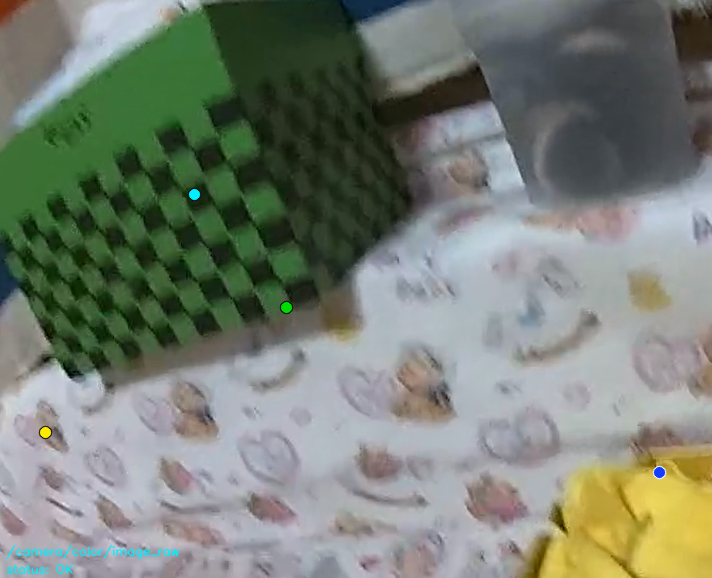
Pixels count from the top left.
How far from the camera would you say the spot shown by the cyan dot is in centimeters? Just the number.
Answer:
26.4
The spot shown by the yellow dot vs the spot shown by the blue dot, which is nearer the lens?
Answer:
spot shown by the blue dot
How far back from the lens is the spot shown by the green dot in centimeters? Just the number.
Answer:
27.3
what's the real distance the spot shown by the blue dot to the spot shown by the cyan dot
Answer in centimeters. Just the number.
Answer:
22.3
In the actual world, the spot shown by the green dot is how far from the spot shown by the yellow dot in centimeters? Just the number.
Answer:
24.2
